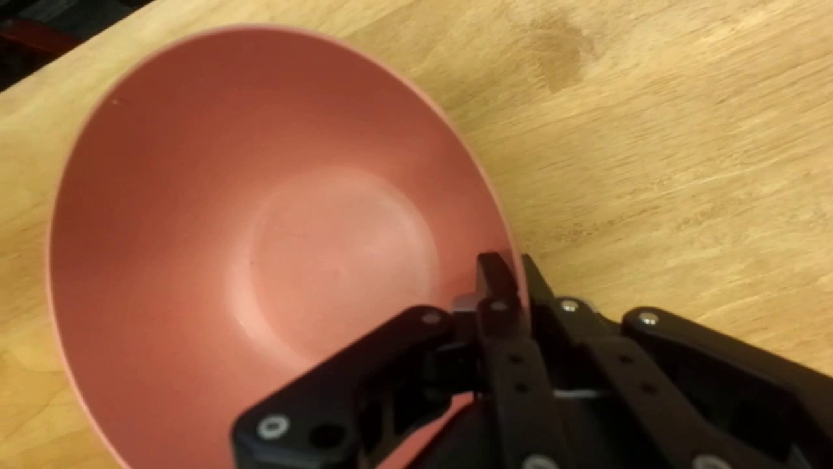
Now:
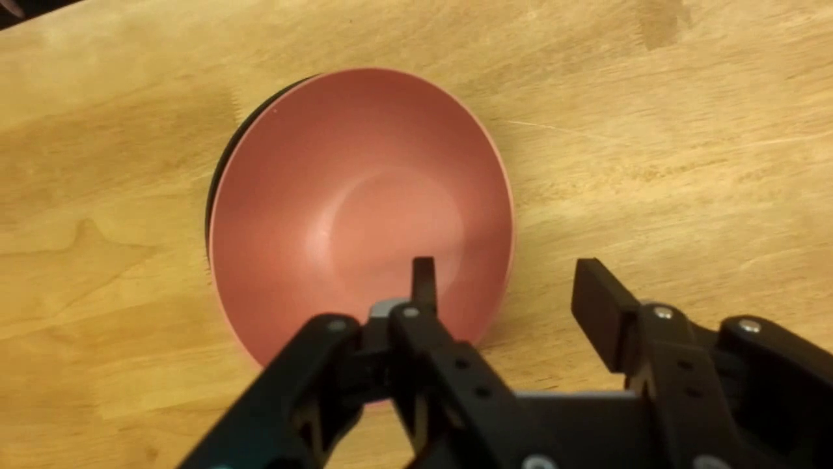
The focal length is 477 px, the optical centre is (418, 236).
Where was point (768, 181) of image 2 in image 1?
[710, 225]
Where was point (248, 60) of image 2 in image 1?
hidden
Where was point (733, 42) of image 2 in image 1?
[647, 69]
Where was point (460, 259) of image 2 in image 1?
hidden
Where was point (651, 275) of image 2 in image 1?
hidden
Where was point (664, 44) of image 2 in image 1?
[569, 84]
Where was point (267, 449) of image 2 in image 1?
on the gripper
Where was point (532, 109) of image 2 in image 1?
hidden
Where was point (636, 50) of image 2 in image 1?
[538, 95]
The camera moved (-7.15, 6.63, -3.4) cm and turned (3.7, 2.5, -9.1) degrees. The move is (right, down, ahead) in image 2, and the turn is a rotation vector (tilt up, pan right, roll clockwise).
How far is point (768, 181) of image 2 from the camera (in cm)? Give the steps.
Same point in image 1: (710, 225)
Lens distortion: small
Without the rotation = (710, 225) rotated by (-3.7, -2.5, 9.1) degrees = (679, 299)
Shift in y = 299 − 181 = 118 px
Pixels from centre = 299 − 236 = 63 px
Depth = (focal length × move down − pixels from centre × move ahead) ÷ shift = (477 × 6.63 − 63 × (-3.4)) ÷ 118 = (3162.51 − (-214.2)) ÷ 118 = 3376.71 ÷ 118 = 28.6 cm
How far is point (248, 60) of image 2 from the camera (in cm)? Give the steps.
Same point in image 1: hidden, so can't triangulate
Depth by eye ≈ 33.2 cm
